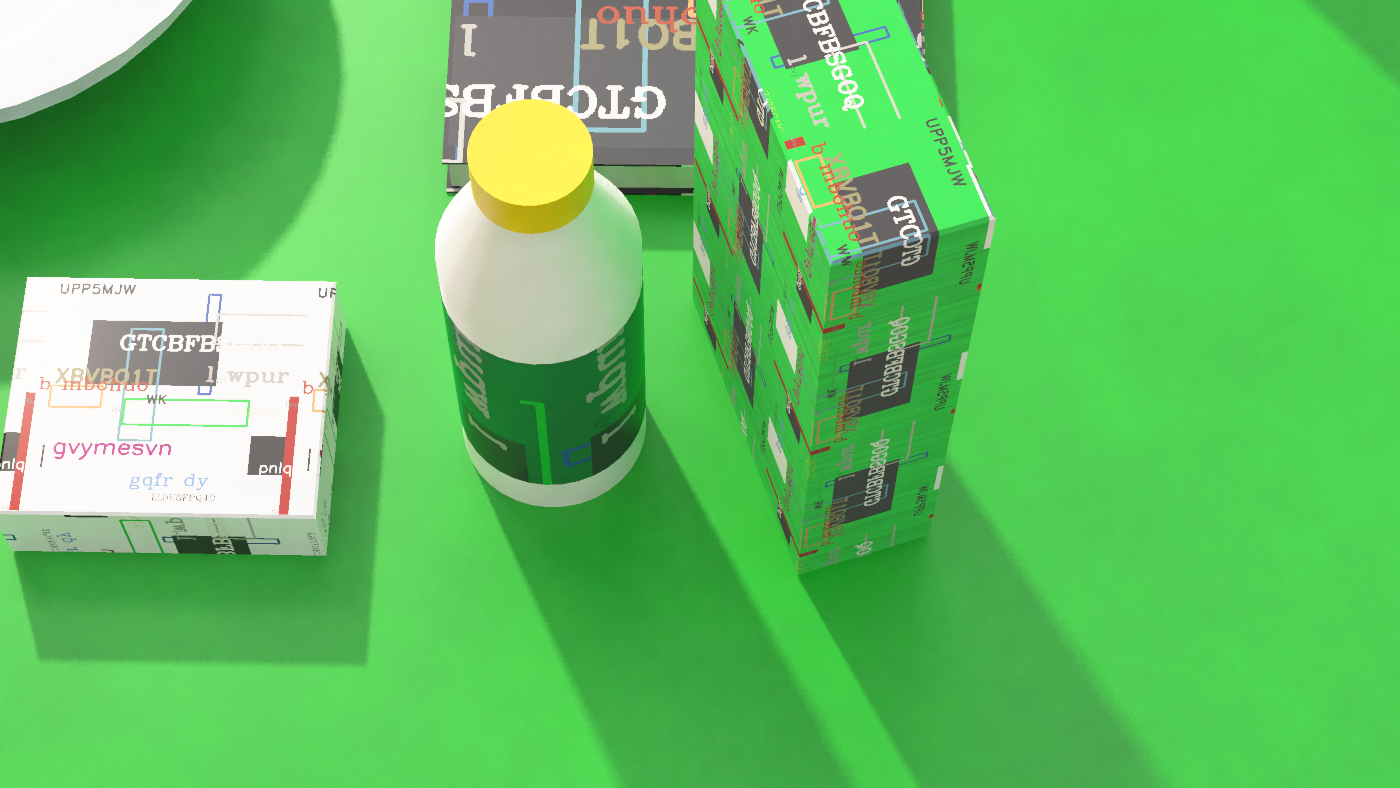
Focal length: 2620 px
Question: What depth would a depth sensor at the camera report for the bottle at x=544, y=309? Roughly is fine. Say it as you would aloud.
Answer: sixty-five centimetres

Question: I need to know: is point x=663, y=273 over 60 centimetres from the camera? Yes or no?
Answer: yes

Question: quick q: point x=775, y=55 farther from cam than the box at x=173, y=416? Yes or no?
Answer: no

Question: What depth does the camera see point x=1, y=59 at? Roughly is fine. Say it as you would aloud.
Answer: eighty centimetres

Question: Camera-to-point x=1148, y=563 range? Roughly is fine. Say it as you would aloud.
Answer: seventy-four centimetres

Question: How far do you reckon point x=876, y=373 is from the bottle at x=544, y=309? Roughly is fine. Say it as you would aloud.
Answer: eight centimetres

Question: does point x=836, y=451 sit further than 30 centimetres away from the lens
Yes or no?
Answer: yes

